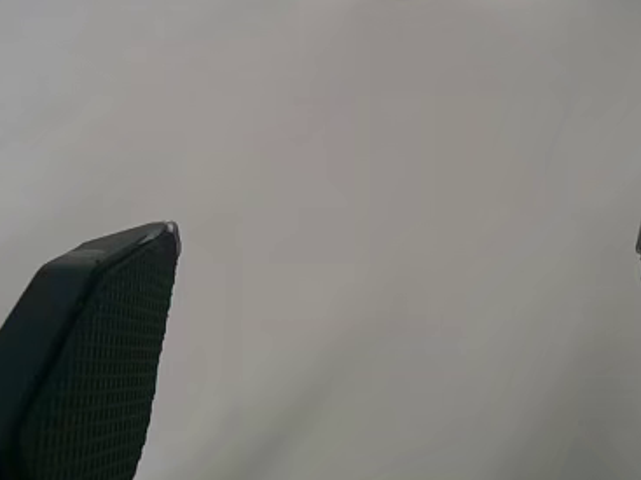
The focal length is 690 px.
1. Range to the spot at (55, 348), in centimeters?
6.6
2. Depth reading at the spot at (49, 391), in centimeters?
6.5
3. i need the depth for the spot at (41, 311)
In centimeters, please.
7.1
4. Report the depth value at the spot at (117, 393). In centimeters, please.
8.0
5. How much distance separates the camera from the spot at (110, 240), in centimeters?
9.5
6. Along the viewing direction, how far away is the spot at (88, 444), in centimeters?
7.2
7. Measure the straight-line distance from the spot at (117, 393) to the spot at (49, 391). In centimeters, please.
1.6
